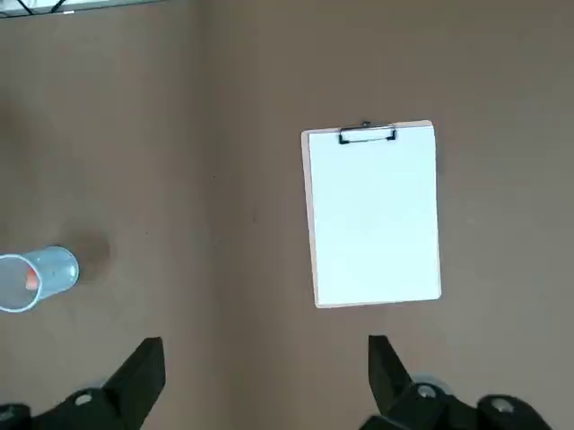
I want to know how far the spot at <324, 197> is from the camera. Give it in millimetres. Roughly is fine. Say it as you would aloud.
Five hundred ninety-seven millimetres
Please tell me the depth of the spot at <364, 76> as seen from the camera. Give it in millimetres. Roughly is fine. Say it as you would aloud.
Five hundred eighty-one millimetres
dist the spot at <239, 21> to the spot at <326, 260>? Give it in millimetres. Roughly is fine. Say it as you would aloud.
Four hundred thirty-two millimetres
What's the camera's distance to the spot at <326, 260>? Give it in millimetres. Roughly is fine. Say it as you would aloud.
Six hundred six millimetres
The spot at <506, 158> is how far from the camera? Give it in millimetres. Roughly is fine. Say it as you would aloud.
Five hundred eighty-six millimetres
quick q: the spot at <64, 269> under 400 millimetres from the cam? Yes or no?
No
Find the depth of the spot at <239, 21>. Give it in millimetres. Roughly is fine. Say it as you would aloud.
Five hundred seventy-nine millimetres
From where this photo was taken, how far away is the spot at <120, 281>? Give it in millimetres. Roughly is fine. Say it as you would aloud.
Six hundred eighteen millimetres
